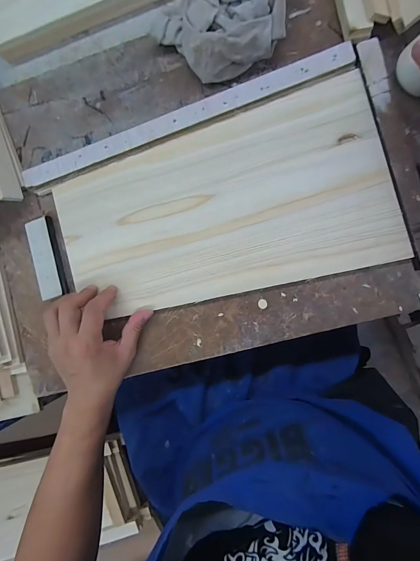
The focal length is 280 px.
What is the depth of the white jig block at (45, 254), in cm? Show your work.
Endpoints: (35, 219), (53, 298)
True span: about 11.4 cm
Span in the image = sqrt((53 - 35)^2 + (298 - 219)^2) = 81 px
Depth = focal length * true span / span in the image = 280 * 11.4 / 81 = 39.4 cm
